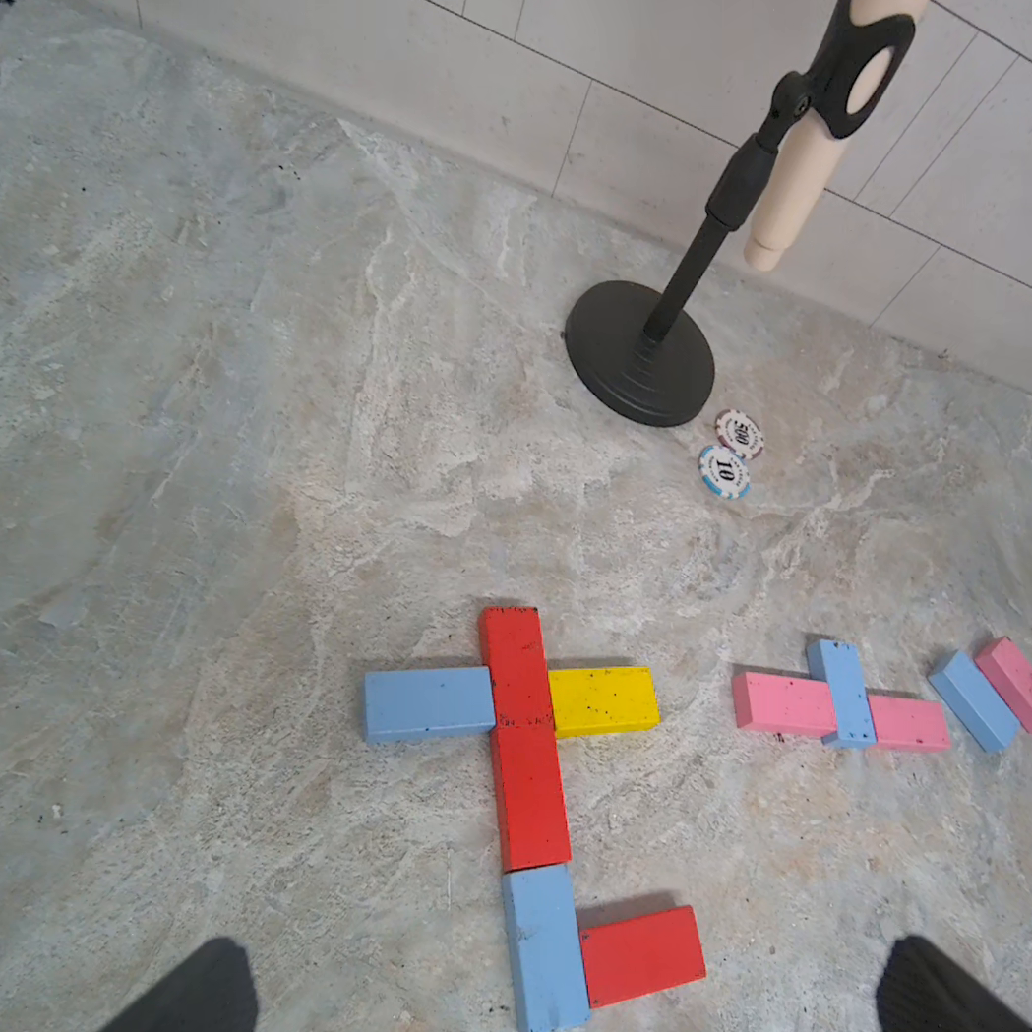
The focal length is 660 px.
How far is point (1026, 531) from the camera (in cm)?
56.7
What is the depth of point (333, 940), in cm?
26.9
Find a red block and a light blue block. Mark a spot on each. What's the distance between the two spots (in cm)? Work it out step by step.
Red block: pixel (638, 955), depth ≈ 29.7 cm
Light blue block: pixel (540, 910), depth ≈ 28.9 cm
Offset across the image ≈ 5.0 cm
Depth offset = 29.7 - 28.9 = 0.8 cm
Total distance = √(offset across the image² + depth offset²) = √(5.0² + 0.8²) = 5.1 cm
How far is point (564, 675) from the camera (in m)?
0.340
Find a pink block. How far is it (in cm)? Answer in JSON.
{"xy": [1005, 668], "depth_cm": 46.3}
